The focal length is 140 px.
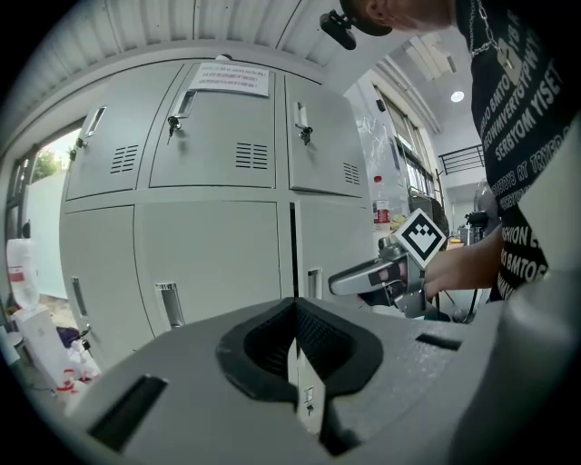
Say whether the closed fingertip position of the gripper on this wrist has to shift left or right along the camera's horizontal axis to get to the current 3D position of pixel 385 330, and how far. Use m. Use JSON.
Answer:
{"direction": "right", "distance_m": 0.037}

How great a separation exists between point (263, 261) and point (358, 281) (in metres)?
0.18

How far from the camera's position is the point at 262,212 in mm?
276

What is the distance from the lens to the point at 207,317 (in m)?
0.22

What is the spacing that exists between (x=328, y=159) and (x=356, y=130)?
240 mm

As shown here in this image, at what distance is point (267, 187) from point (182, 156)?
0.623 ft

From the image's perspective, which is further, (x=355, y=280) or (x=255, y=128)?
(x=255, y=128)

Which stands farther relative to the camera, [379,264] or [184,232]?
[184,232]

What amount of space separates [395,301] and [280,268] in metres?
0.22

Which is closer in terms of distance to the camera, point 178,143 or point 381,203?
point 178,143

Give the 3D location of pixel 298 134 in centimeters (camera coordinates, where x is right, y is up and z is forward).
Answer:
(1.6, 24.4, 30.5)

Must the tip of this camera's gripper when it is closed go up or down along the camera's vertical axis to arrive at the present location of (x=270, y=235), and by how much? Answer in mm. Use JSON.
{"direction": "up", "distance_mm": 44}

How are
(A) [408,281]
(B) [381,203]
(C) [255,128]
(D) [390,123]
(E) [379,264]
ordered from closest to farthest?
(A) [408,281], (E) [379,264], (C) [255,128], (B) [381,203], (D) [390,123]

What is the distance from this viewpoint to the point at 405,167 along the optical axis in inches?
80.61

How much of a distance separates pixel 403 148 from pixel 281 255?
3400mm

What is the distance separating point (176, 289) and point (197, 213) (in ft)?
0.49

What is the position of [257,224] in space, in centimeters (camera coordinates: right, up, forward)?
(-6.9, 1.3, 27.1)

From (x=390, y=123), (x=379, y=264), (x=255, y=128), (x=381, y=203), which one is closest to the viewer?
(x=379, y=264)

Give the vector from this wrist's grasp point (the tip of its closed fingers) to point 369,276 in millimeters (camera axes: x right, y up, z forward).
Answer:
(103, -12, 67)

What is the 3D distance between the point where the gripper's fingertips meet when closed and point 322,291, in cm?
24.1

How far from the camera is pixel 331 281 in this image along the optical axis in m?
0.21

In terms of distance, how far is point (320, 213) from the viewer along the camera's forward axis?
0.33m

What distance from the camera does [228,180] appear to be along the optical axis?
250mm

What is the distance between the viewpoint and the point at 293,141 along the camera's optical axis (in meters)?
0.30

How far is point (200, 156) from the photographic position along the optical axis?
0.746 feet

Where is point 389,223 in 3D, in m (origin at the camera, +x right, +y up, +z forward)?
(0.394, 0.030, 0.484)

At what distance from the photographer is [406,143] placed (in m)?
2.25
